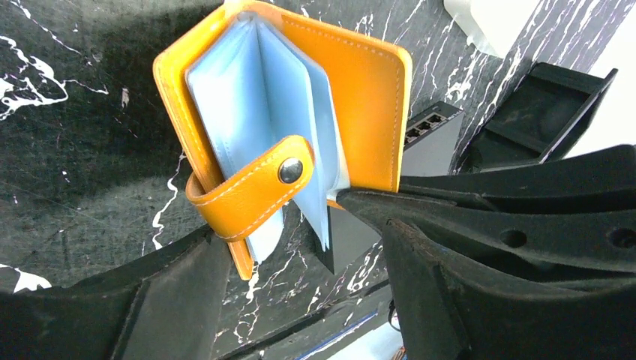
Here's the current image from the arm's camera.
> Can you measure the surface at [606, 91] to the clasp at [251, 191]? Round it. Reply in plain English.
Taking depth into account, the surface at [606, 91] and the clasp at [251, 191] are 47 cm apart.
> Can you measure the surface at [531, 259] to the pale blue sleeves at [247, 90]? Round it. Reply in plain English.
Taking depth into account, the surface at [531, 259] and the pale blue sleeves at [247, 90] are 13 cm apart.
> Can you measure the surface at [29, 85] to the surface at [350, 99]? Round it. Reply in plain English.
Taking depth into account, the surface at [29, 85] and the surface at [350, 99] are 11 cm apart.
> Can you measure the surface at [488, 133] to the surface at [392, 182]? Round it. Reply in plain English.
Taking depth into account, the surface at [488, 133] and the surface at [392, 182] are 31 cm apart.
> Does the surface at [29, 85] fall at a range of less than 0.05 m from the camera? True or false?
false
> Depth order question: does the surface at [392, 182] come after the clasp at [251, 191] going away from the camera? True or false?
true
